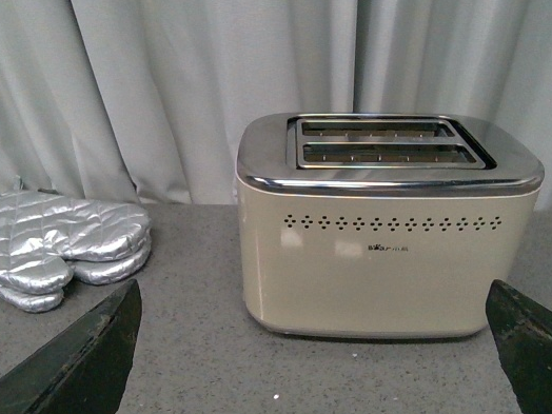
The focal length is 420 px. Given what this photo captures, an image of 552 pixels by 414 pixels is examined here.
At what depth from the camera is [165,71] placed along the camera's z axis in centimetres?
53.8

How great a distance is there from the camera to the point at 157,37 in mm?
515

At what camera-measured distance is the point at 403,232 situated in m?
0.335

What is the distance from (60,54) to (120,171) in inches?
6.73

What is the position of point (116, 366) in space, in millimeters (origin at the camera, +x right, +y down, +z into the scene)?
(-33, 33, 86)

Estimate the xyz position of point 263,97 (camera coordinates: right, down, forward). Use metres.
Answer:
(-0.015, -0.140, 0.530)

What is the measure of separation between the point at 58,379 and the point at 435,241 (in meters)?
0.319

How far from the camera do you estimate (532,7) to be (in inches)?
20.60

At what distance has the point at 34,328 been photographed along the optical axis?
1.419 ft

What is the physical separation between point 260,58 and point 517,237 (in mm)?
338

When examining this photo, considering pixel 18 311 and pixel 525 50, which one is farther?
pixel 525 50

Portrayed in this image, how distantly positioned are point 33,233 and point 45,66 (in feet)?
0.691

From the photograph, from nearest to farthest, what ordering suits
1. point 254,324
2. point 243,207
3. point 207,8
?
point 243,207 < point 254,324 < point 207,8

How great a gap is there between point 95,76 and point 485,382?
54.1cm

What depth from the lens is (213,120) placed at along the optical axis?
569mm

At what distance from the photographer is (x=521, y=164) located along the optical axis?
0.337 metres

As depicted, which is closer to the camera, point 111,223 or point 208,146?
point 111,223

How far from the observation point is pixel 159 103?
1.805ft

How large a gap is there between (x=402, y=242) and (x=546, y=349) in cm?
26.5

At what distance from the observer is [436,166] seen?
335mm

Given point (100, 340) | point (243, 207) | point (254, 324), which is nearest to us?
point (100, 340)

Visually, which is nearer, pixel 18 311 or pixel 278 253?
pixel 278 253

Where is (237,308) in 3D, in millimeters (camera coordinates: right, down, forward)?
(-41, 109, 453)
